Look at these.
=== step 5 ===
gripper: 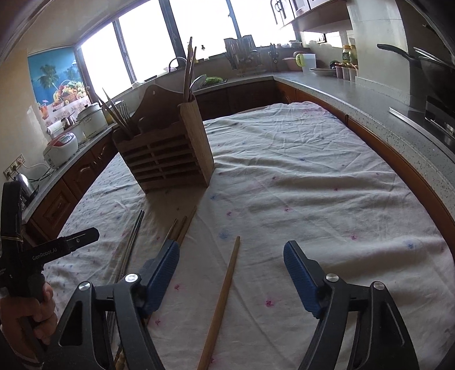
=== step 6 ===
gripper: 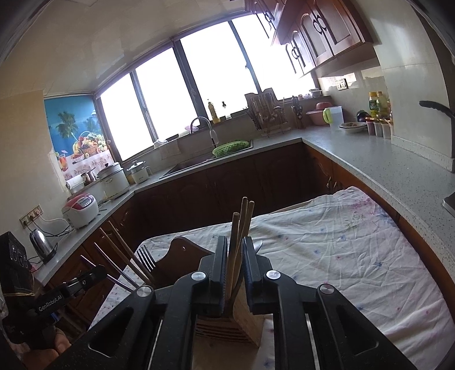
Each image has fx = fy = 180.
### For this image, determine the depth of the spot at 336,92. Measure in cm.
It's roughly 124.0 centimetres from the lens.

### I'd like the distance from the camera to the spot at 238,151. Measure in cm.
Around 125.5 centimetres.

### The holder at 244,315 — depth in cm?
The depth is 15.9 centimetres.

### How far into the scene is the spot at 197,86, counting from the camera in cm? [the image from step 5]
24.6 centimetres from the camera.

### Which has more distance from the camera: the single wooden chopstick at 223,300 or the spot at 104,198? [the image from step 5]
The spot at 104,198 is farther.

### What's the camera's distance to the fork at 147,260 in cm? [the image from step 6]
Its depth is about 23.7 centimetres.

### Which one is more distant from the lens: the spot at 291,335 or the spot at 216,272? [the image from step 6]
The spot at 216,272 is more distant.

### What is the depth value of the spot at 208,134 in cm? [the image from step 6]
Looks like 167.3 centimetres.

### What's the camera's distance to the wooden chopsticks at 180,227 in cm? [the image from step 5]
It's roughly 23.3 centimetres from the lens.

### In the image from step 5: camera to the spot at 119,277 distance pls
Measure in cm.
I'd estimate 18.5 centimetres.

